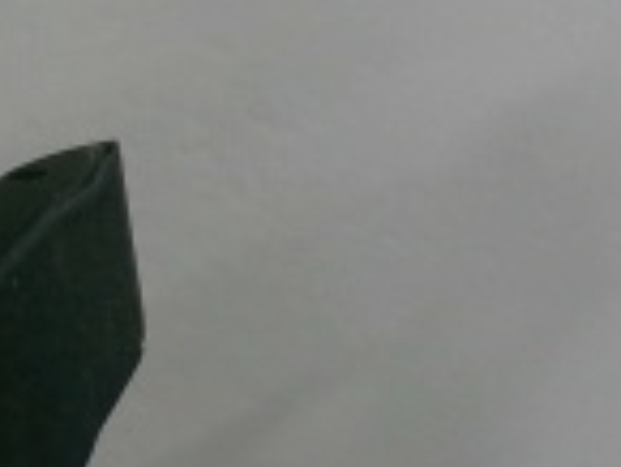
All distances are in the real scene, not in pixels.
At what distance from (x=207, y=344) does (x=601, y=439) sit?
0.229 ft

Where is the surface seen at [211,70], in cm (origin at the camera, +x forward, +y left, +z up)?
(18.0, 1.8, 3.1)

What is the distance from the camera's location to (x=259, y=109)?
0.18 m

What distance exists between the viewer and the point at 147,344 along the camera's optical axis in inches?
6.42

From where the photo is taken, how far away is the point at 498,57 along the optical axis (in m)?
0.18

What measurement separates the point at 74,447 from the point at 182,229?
0.08m

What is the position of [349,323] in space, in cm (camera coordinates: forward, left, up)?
(16.4, -0.7, -1.6)

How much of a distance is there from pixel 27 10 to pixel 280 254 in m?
0.07

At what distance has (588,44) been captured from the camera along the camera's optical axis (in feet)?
0.60

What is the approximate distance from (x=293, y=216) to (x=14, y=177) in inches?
3.00

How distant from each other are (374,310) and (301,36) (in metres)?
0.06

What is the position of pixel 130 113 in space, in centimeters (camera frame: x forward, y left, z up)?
(17.8, 3.3, 2.2)

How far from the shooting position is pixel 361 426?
0.16 meters

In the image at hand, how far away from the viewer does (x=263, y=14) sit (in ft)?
0.60

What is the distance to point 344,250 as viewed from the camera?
0.552 feet

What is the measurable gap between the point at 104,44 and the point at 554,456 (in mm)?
113

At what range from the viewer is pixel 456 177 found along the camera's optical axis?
0.567 ft

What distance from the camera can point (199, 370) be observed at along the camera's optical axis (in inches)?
6.36
